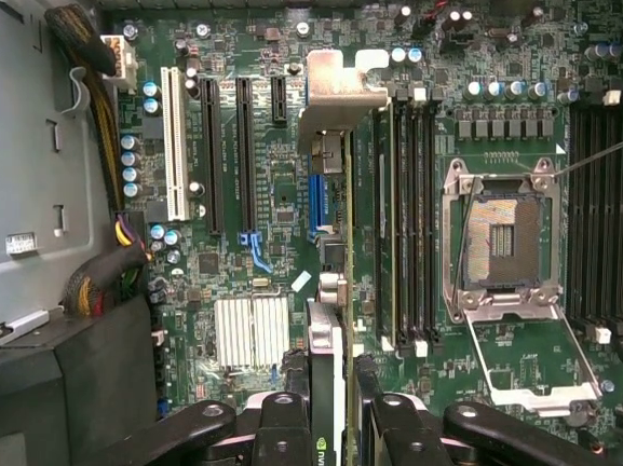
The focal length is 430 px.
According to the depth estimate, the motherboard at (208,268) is 25.7 cm from the camera.
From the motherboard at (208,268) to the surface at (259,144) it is 8.1 cm.
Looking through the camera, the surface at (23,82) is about 17.0 cm away.
